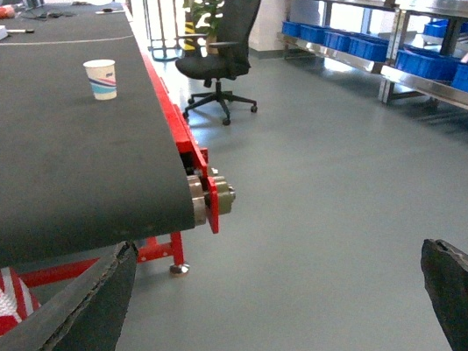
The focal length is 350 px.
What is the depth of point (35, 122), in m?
0.78
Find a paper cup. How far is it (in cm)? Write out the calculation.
Pixel: (100, 70)
Edges: (98, 59), (101, 99)
Span in pixels = √((101 − 98)² + (99 − 59)²) = 40 px
Real span ≈ 9.8 cm
Depth = focal length × real span / span in pixels = 350 × 9.8 / 40 = 85.8 cm
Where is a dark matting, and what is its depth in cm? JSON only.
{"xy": [67, 172], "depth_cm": 58.7}
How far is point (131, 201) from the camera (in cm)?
54.1
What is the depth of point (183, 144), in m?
0.69
